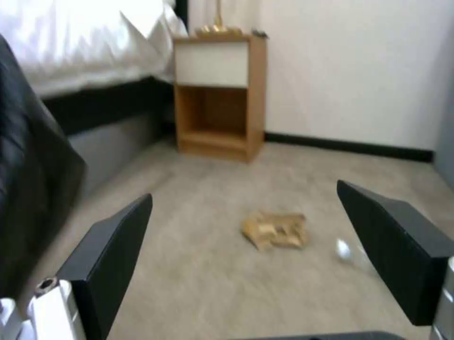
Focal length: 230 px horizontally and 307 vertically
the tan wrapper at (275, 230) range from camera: 64.7 cm
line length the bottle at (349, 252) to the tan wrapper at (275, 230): 18.8 cm
